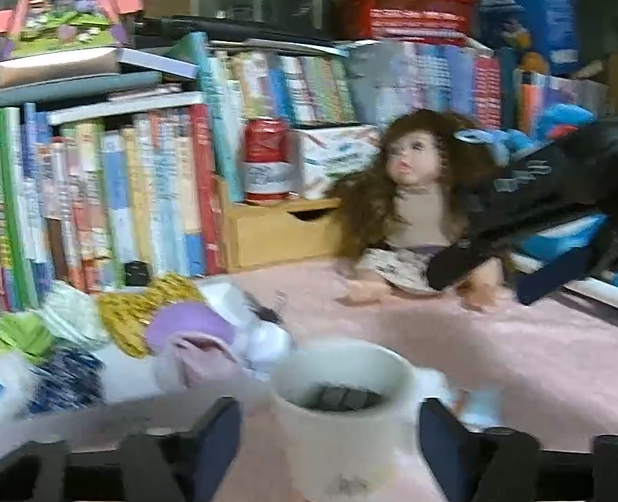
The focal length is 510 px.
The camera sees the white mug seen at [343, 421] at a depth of 8.7 in.
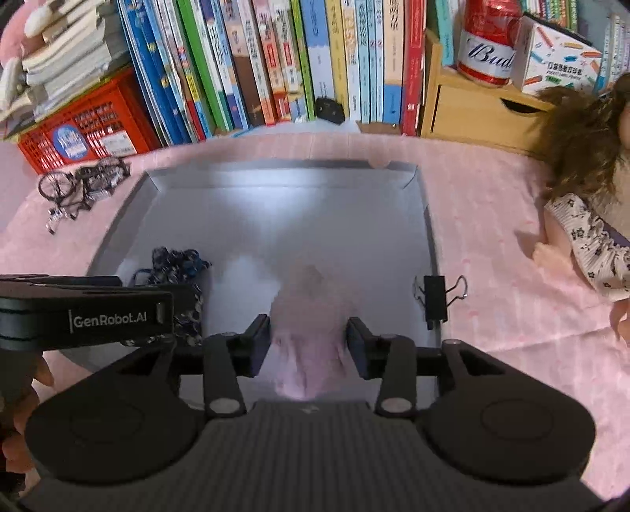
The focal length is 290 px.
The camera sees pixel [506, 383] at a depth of 2.2 in.
